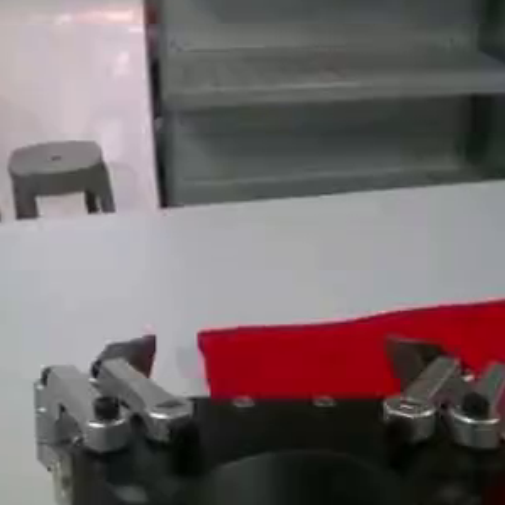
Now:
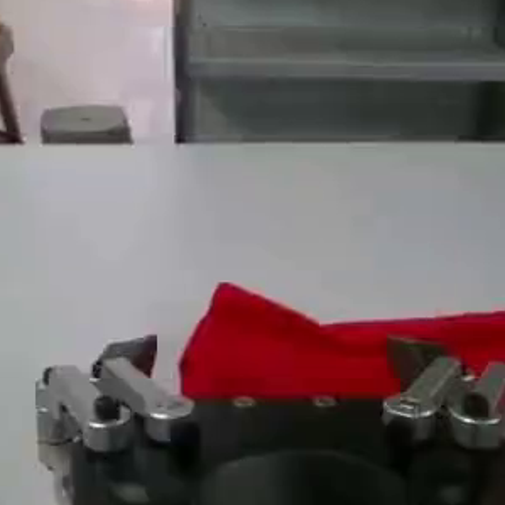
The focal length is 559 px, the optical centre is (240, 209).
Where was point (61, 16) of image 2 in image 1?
[24, 48]
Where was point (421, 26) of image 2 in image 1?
[405, 39]
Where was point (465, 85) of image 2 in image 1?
[453, 97]
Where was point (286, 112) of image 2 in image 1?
[270, 136]
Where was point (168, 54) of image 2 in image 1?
[141, 82]
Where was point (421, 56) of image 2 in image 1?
[412, 72]
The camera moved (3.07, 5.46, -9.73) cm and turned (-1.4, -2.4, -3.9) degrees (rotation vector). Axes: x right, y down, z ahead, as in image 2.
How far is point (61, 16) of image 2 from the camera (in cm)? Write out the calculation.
Match in image 1: (24, 48)
Lens distortion: small
Corrected for the turn = (24, 48) rotated by (1.4, 2.4, 3.9) degrees = (61, 22)
Parallax in y = 22 - 16 = 6 px, too small to triangulate
Depth by eye ~ 173.2 cm
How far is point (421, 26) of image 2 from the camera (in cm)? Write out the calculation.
Match in image 1: (405, 39)
Lens distortion: small
Corrected for the turn = (405, 39) rotated by (1.4, 2.4, 3.9) degrees = (444, 34)
Parallax in x = 444 - 421 = 23 px
Pixels from centre = 444 - 240 = 204 px
Depth = (focal length * move right - pixels from centre * move ahead) / parallax = (559 * 3.07 - 204 * (-9.73)) / 23 = (1716.13 - (-1984.92)) / 23 = 3701.05 / 23 = 160.9 cm
